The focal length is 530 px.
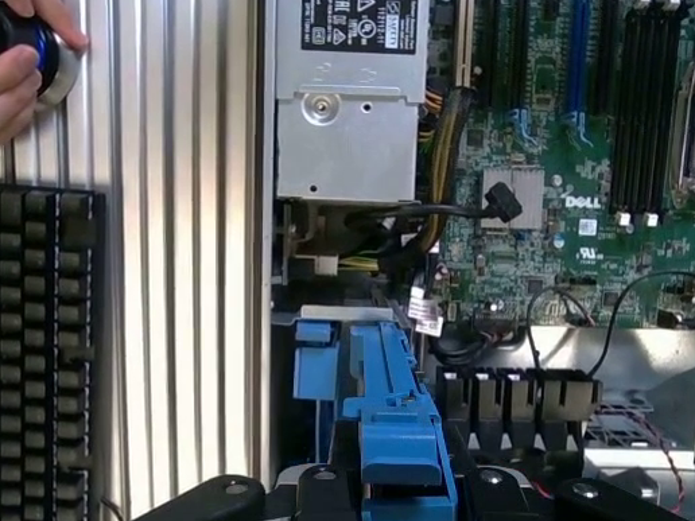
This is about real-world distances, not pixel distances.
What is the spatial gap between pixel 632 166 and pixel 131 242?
38.3 centimetres

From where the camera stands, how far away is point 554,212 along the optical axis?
393mm

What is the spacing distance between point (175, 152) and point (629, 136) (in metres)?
0.337

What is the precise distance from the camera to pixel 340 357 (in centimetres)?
26.5

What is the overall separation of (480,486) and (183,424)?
0.373 metres

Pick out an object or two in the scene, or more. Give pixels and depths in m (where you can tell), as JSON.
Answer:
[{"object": "motherboard", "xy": [571, 166], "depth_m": 0.390}, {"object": "round black knob", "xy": [20, 32], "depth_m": 0.356}, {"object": "power supply", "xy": [344, 85], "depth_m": 0.239}, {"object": "disk", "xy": [399, 408]}, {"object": "black keyboard", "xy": [7, 378], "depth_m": 0.385}]

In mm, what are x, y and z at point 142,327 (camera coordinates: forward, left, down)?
(423, 164, 54)

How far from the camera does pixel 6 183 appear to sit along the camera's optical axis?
0.390 metres

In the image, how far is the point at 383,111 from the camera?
24.1 centimetres

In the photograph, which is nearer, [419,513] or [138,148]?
[419,513]

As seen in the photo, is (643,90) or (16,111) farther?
(643,90)

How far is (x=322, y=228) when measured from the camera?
1.275ft

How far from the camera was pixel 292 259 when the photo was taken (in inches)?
10.89

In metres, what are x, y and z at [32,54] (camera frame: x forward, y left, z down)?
(0.351, 0.203, -0.133)

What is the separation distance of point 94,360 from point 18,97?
0.634 ft

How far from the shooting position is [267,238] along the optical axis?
24.0 centimetres

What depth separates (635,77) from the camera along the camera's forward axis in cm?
38.2

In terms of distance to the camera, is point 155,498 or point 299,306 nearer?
point 299,306
